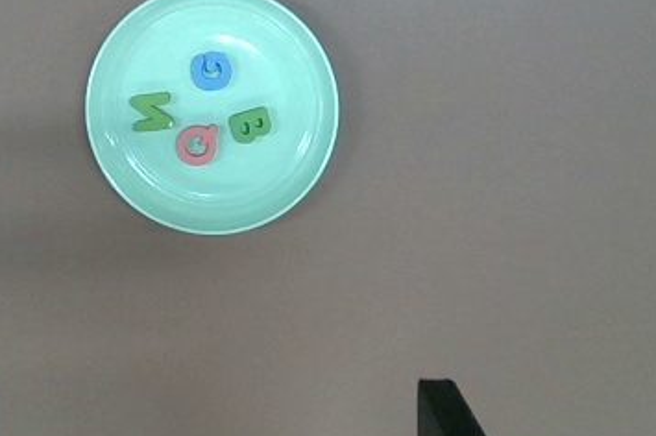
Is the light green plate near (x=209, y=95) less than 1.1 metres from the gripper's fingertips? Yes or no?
yes
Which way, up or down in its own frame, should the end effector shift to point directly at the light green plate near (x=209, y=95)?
up
